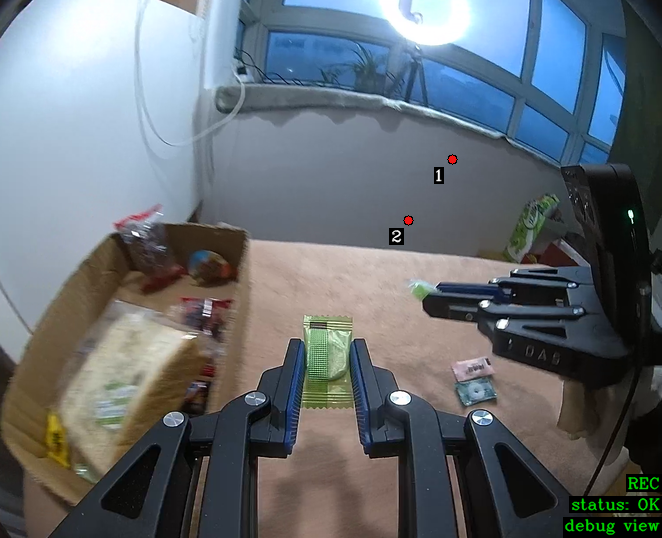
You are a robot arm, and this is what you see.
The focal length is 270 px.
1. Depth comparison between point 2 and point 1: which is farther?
point 2
